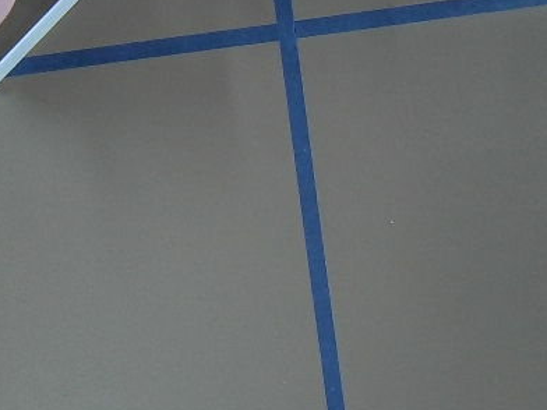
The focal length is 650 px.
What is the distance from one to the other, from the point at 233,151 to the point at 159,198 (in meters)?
0.05

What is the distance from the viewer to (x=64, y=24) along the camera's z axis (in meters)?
0.37

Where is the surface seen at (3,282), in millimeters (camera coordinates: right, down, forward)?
(-155, 45, 382)

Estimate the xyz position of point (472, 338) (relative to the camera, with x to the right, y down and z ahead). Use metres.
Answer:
(0.114, 0.076, 0.367)

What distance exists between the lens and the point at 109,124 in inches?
14.74

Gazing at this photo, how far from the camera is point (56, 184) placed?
0.38 metres

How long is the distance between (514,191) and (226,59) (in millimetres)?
179

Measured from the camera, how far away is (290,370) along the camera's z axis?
374mm

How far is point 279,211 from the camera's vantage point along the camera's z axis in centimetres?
37.0

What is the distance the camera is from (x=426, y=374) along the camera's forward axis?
369mm

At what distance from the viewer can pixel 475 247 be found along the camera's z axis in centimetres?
36.4

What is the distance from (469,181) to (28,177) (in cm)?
25.1

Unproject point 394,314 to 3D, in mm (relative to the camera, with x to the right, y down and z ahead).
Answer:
(69, 63, 369)

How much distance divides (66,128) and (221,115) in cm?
8.9

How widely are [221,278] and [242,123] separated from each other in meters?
0.09

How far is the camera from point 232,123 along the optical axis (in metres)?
0.37

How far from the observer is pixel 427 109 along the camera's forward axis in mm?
362

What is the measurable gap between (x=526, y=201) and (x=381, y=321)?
107 mm
